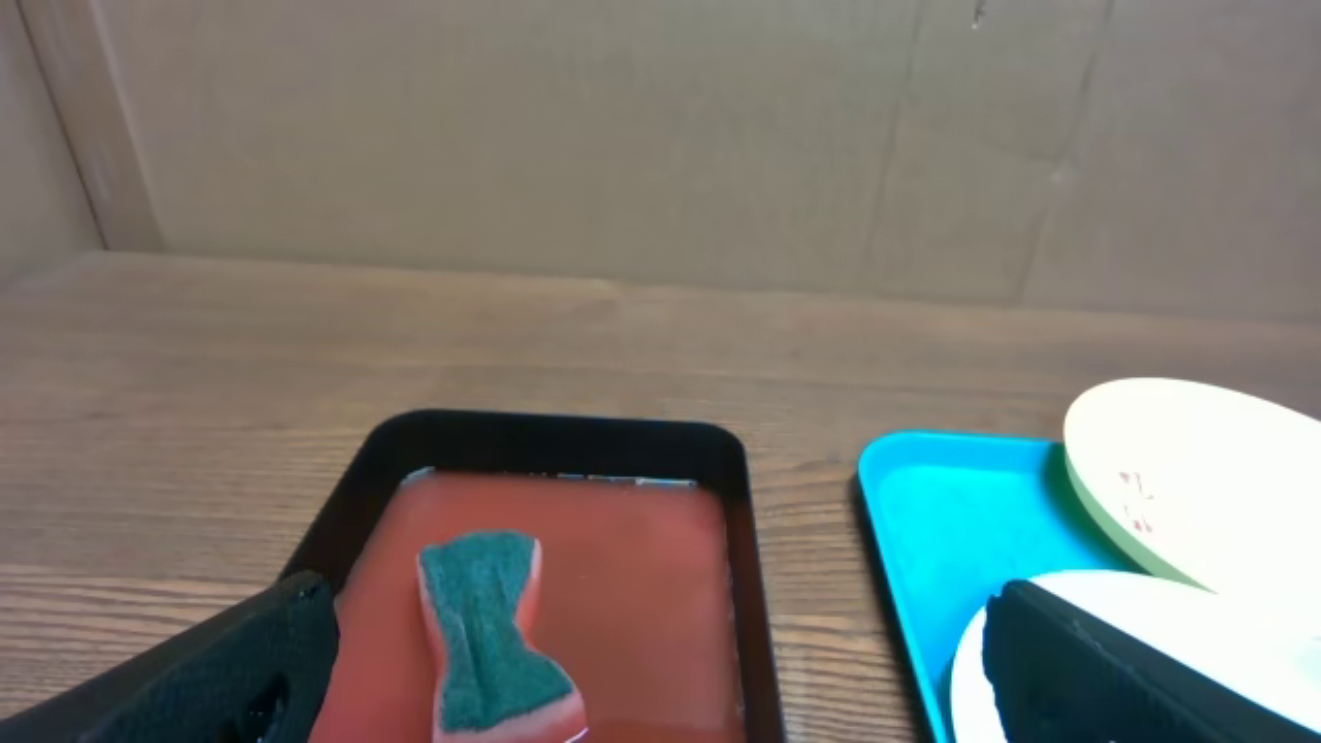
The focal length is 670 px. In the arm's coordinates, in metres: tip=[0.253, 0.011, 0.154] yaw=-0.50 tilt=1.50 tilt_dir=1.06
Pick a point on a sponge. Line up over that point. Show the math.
Sponge: pixel (506, 692)
Where the gripper would land: below the image
Offset right in the image ≈ -0.044 m
Offset up in the image ≈ 0.079 m
Image right, in the arm's axes = (cos(yaw), sin(yaw)) = (cos(-0.50), sin(-0.50)) = (0.878, -0.479)
Image up, in the arm's axes = (-sin(yaw), cos(yaw)) = (0.479, 0.878)
Move = offset right × image right + offset up × image up = -0.044 × (0.878, -0.479) + 0.079 × (0.479, 0.878) = (-0.001, 0.090) m
New position = tip + move = (0.253, 0.011) + (-0.001, 0.090) = (0.252, 0.101) m
Distance to move = √((-0.001)² + 0.090²) = 0.090 m
Lined up to begin with (within 0.02 m)? 0.090 ≥ 0.02, so no
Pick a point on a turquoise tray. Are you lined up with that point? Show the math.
Turquoise tray: pixel (979, 519)
Where the gripper would land: below the image
Offset right in the image ≈ 0.182 m
Offset up in the image ≈ 0.205 m
Image right, in the arm's axes = (cos(yaw), sin(yaw)) = (cos(-0.50), sin(-0.50)) = (0.878, -0.479)
Image up, in the arm's axes = (-sin(yaw), cos(yaw)) = (0.479, 0.878)
Move = offset right × image right + offset up × image up = 0.182 × (0.878, -0.479) + 0.205 × (0.479, 0.878) = (0.258, 0.093) m
New position = tip + move = (0.253, 0.011) + (0.258, 0.093) = (0.511, 0.104) m
Distance to move = √(0.258² + 0.093²) = 0.274 m
Lined up (within 0.02 m)? 0.274 ≥ 0.02, so no
